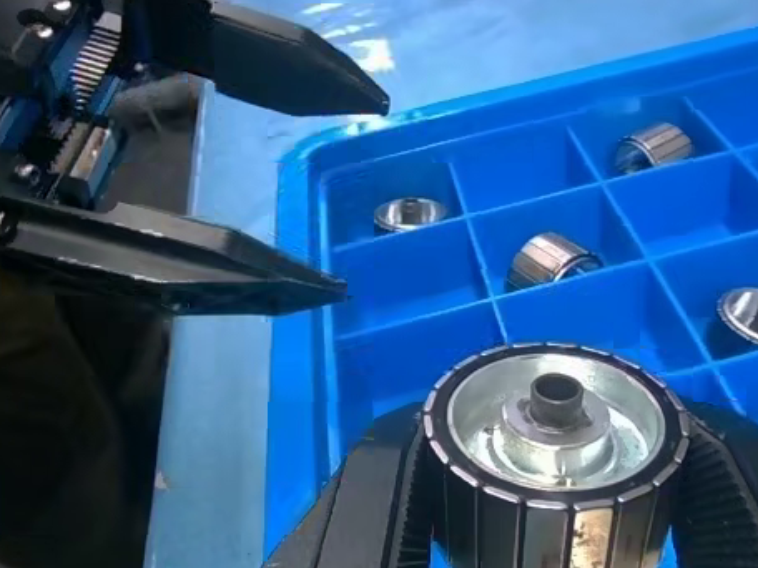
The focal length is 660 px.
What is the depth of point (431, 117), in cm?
26.6
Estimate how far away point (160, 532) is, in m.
0.237
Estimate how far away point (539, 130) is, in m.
0.276
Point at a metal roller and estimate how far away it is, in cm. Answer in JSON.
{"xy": [556, 444], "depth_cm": 8.1}
